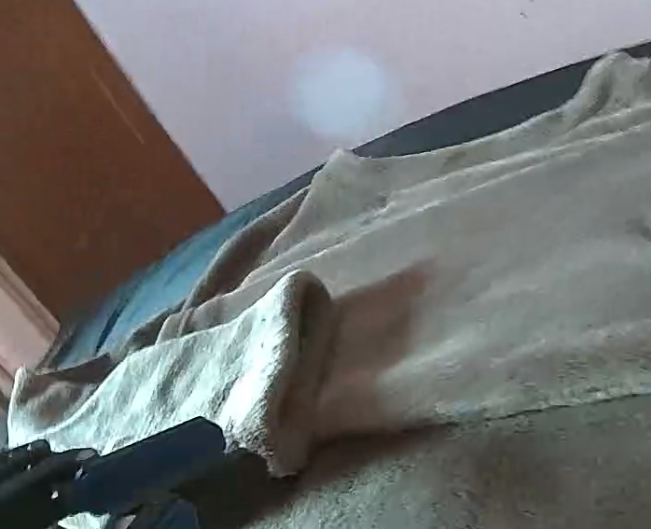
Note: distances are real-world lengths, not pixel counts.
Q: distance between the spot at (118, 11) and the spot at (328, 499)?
Best guess: 198.9 cm.
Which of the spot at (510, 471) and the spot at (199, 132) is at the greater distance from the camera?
The spot at (199, 132) is deeper.
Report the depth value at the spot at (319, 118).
I'd estimate 178.4 cm.
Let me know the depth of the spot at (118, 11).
Approximately 177.0 cm.
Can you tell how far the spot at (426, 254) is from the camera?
About 25.2 cm.
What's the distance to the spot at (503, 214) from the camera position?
Roughly 23.8 cm from the viewpoint.
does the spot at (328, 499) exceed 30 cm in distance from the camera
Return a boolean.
False
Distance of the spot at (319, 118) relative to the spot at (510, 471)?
That's roughly 171.3 cm.
